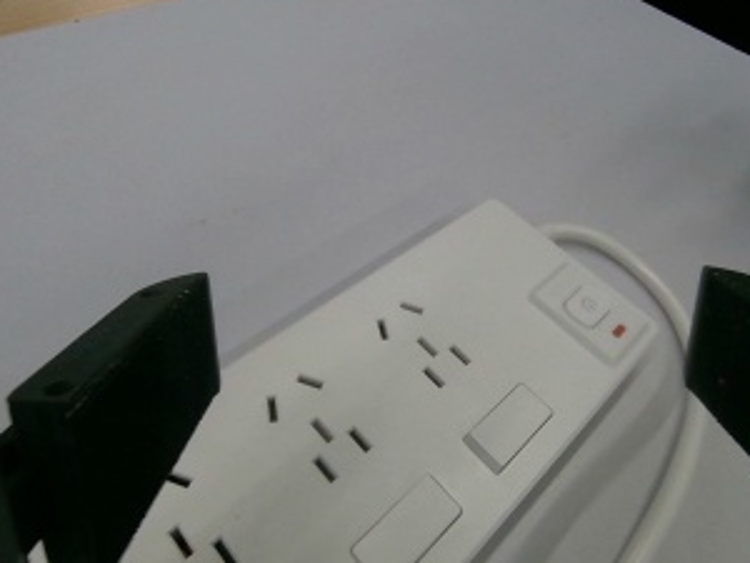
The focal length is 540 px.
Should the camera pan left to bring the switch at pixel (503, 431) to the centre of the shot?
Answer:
No
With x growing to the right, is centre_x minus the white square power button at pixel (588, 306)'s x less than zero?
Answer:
Yes
